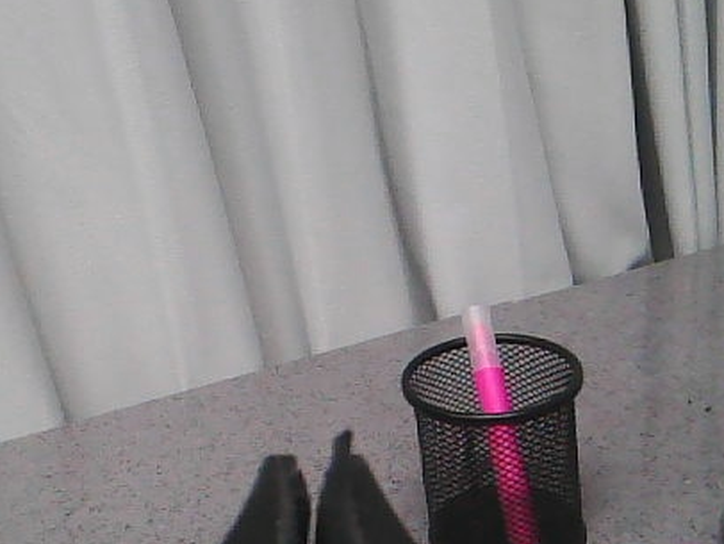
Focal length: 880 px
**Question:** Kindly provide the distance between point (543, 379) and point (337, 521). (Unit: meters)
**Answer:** approximately 0.379 m

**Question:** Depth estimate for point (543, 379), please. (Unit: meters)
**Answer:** approximately 0.458 m

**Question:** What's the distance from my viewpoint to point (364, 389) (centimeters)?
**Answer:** approximately 64.6 cm

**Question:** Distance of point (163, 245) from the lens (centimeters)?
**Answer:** approximately 63.4 cm

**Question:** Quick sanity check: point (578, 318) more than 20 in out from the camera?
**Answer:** yes

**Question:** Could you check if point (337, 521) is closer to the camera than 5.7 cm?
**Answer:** no

